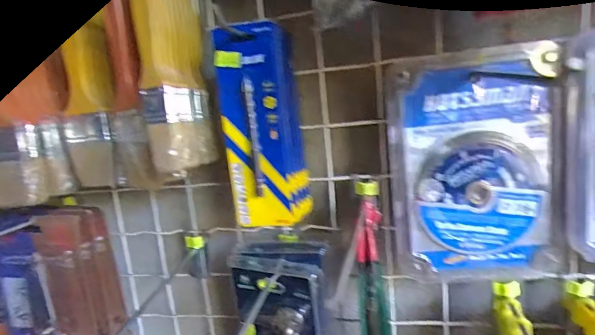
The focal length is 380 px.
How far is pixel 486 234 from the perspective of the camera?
33.1 cm

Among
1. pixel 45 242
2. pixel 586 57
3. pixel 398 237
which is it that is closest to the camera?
pixel 586 57

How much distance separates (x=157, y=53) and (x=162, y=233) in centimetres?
22.1

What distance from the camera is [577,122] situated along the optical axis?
29.8cm

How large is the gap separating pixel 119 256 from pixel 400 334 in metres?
0.326

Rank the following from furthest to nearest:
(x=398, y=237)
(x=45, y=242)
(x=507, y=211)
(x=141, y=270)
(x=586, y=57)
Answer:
(x=141, y=270) > (x=45, y=242) > (x=398, y=237) > (x=507, y=211) > (x=586, y=57)

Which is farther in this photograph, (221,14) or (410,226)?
(221,14)

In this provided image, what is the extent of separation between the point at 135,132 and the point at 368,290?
0.827 ft

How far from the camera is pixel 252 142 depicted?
0.324m

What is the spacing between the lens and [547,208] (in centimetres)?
32.2

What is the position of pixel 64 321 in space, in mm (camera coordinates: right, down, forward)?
(-266, 175, 439)

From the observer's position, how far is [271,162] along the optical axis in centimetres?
32.2

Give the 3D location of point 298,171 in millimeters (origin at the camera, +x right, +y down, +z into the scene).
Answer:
(1, 4, 340)

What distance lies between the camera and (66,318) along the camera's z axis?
441mm

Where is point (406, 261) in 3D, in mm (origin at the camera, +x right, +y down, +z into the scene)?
(101, 88, 356)

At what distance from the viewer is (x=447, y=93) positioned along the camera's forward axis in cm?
31.8

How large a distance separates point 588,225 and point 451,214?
101 millimetres

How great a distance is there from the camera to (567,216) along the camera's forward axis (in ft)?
1.029

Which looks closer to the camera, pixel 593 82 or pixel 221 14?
pixel 593 82

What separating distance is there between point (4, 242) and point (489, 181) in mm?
525

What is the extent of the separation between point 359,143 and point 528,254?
0.192m

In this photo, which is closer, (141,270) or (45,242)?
(45,242)

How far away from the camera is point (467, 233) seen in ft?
1.091
